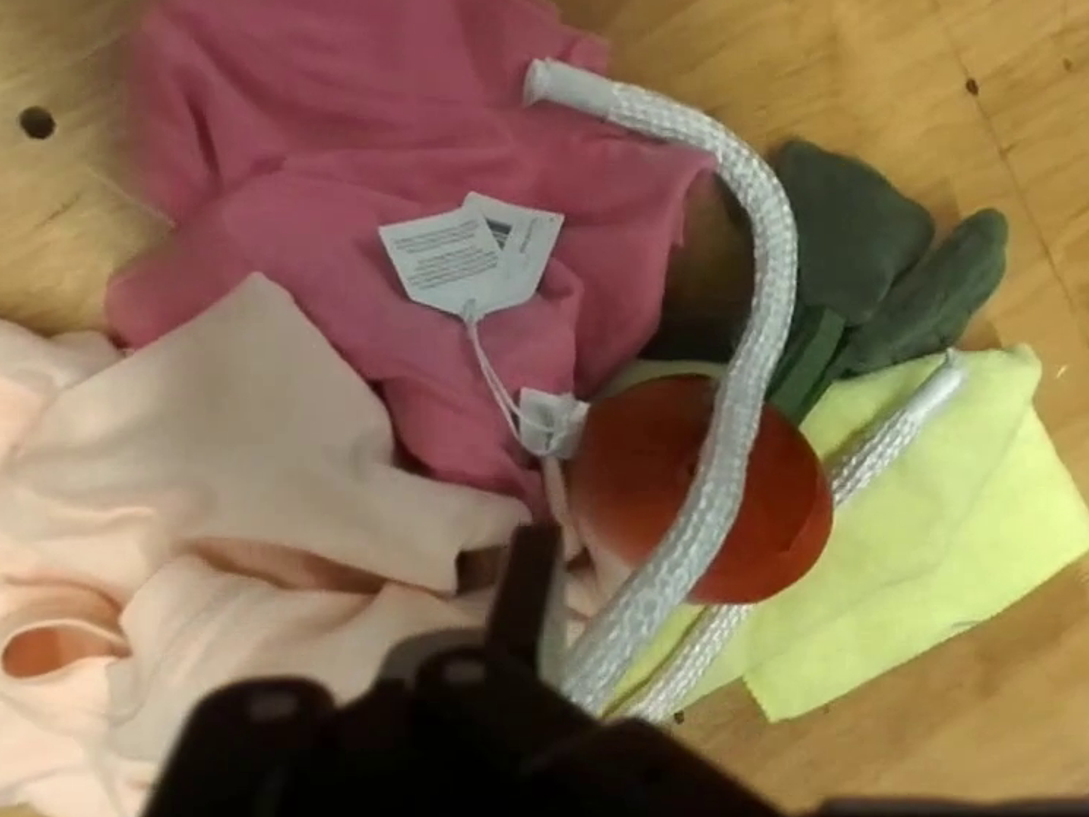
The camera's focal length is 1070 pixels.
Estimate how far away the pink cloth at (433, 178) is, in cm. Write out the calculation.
Real span ≈ 17.5 cm
Opposite edges: (131, 49), (665, 277)
Span in pixels = sqrt((665 - 131)^2 + (277 - 49)^2) = 581 px
Depth = focal length * real span / span in pixels = 1070 * 17.5 / 581 = 32.2 cm
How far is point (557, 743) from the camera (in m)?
0.097
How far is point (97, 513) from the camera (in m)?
0.295
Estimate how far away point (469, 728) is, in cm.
10.5
